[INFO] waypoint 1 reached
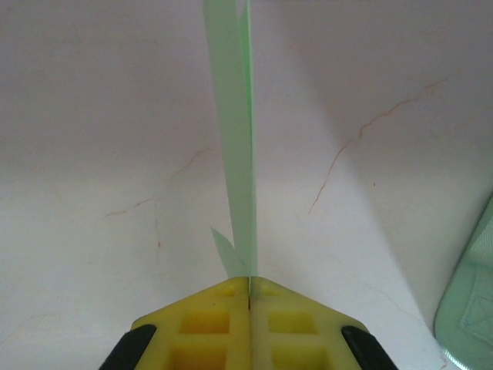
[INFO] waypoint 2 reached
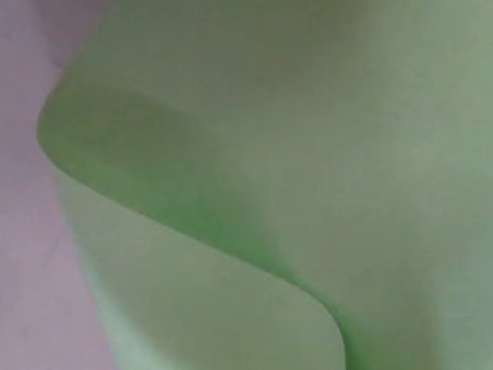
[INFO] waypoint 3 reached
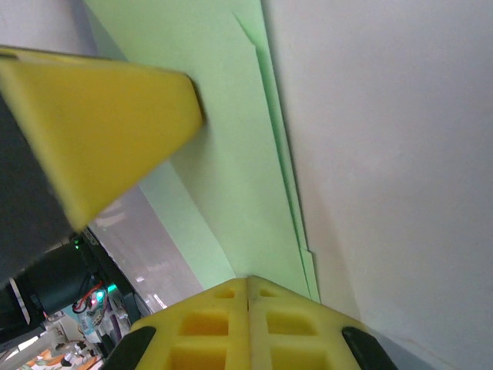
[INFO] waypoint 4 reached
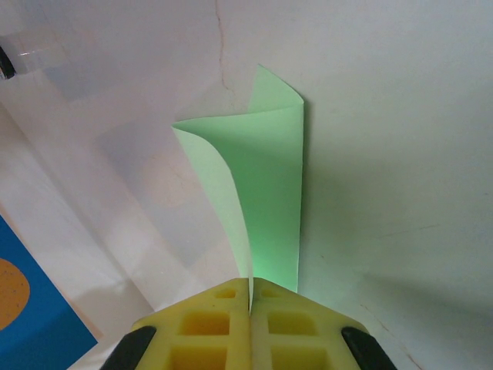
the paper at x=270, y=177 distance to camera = 3.9in
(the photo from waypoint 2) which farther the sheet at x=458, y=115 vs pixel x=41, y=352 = pixel x=41, y=352
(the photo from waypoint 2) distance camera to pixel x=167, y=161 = 4.5in
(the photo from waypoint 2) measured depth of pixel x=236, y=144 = 4.1in
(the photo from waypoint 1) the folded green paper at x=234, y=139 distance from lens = 9.6in
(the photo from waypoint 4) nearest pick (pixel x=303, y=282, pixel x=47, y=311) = pixel x=303, y=282
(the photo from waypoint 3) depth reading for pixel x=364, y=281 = 2.4in
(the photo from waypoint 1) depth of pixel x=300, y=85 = 9.9in
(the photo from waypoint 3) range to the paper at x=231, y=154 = 3.1in
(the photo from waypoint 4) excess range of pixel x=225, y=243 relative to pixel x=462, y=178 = 4.5in
